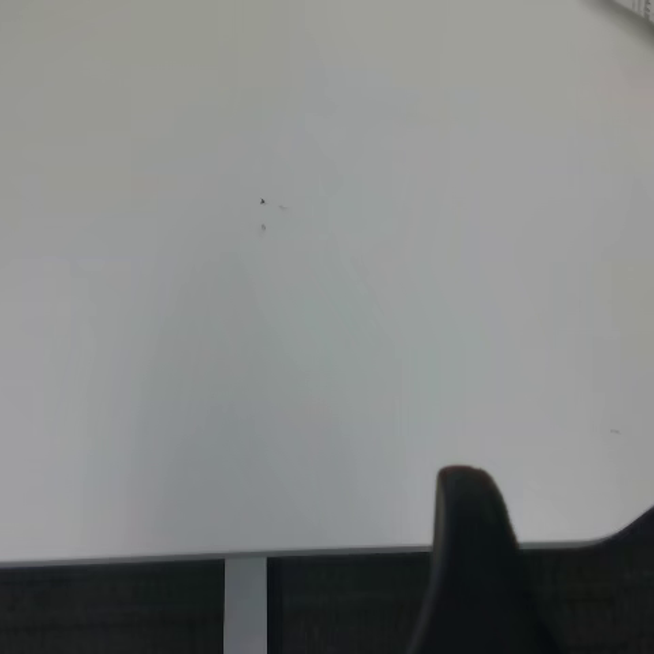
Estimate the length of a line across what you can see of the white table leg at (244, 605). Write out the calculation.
Actual span ≈ 6.0 cm
Edges: (225, 605), (266, 605)
Span in the image = 266 - 225 = 41 px
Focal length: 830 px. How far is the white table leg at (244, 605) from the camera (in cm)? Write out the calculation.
Depth = focal length * actual span / span in the image = 830 * 6.0 / 41 = 121.5 cm
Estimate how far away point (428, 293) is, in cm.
55.8
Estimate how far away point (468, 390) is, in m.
0.53
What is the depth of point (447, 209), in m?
0.59
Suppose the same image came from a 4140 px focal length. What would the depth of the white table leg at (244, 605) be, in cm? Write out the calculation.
Depth = focal length * actual span / span in the image = 4140 * 6.0 / 41 = 605.9 cm
